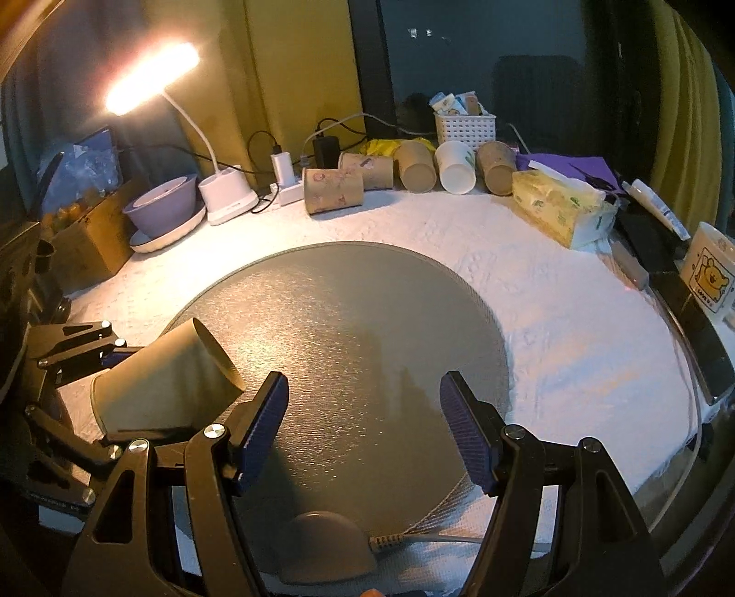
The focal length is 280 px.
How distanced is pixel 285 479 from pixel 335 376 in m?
0.077

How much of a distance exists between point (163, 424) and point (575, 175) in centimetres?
57.8

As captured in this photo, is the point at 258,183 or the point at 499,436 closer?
the point at 499,436

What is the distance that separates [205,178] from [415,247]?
0.450 metres

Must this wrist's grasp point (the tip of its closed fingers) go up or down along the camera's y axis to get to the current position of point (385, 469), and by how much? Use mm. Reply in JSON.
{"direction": "down", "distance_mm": 56}

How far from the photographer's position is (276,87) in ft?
1.244

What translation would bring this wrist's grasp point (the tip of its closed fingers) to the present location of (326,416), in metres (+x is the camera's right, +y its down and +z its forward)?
(-0.024, 0.035, 0.035)

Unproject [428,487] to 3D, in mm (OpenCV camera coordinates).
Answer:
(35, 99, 124)

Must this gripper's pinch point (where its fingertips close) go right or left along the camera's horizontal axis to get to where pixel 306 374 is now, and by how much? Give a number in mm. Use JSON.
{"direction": "left", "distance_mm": 41}

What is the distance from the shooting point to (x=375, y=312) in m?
0.228

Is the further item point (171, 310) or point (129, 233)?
point (129, 233)

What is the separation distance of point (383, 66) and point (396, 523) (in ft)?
2.152

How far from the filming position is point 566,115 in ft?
1.840

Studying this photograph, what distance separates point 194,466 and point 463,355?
6.75 inches

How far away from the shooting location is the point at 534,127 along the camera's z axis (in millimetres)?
577

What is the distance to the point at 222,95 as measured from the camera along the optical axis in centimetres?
35.1

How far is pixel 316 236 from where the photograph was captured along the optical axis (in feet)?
1.147

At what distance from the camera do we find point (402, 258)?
0.913ft

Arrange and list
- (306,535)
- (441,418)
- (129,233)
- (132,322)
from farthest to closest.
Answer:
(129,233) > (132,322) > (441,418) > (306,535)

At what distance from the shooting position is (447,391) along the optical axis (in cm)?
11.0

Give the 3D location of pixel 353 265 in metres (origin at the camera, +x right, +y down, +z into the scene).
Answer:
(-0.009, -0.036, 0.282)

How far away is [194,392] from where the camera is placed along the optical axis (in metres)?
0.113

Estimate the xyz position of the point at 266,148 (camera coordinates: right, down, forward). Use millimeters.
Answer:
(-182, -290, 460)

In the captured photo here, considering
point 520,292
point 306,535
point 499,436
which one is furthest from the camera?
point 520,292

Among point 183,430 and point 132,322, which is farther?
point 132,322

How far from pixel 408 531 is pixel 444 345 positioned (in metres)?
0.126

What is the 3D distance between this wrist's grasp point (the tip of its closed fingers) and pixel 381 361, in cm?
6.3
